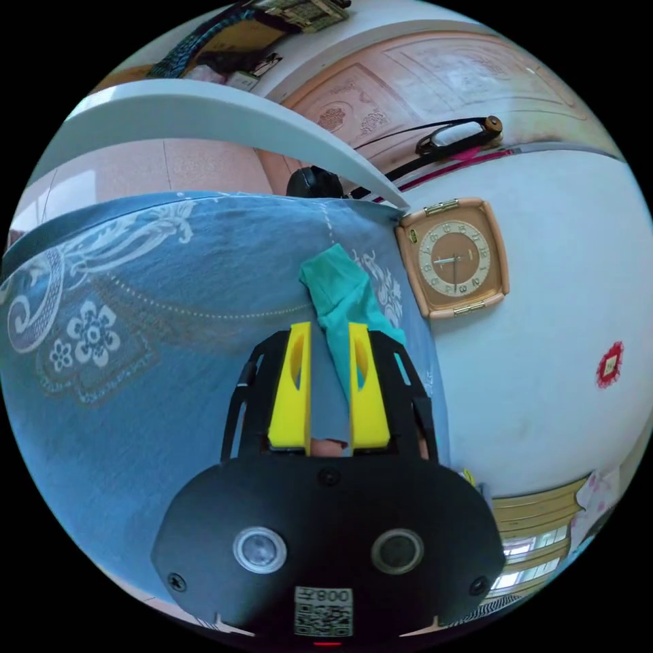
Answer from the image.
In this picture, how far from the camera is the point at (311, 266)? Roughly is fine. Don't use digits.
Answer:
Thirty-five centimetres
